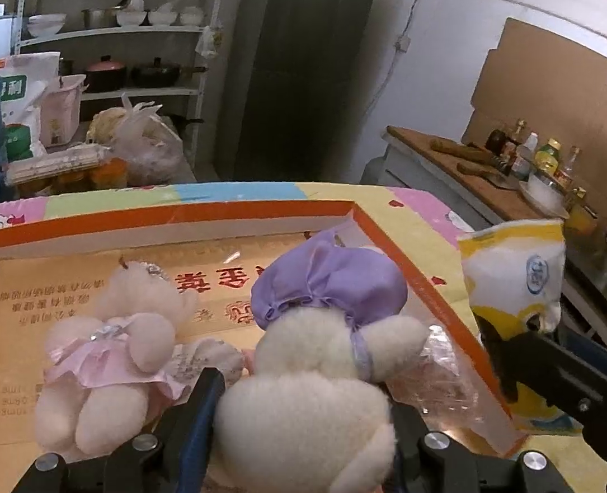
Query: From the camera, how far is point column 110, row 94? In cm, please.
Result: 137.4 centimetres
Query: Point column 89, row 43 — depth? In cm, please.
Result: 131.0 centimetres
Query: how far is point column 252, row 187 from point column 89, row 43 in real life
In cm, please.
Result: 176.0 centimetres
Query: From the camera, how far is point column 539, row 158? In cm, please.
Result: 100.0 centimetres
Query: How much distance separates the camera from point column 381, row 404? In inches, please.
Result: 3.3 inches
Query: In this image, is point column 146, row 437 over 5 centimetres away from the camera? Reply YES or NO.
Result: YES
